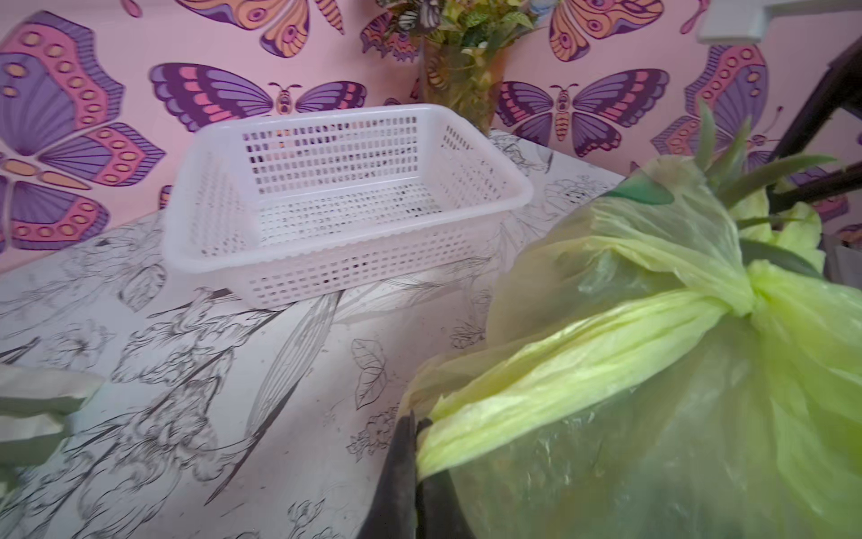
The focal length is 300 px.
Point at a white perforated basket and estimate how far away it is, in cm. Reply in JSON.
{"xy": [315, 205], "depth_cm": 45.8}
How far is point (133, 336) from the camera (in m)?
0.300
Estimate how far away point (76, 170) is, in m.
0.376
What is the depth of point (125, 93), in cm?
38.0
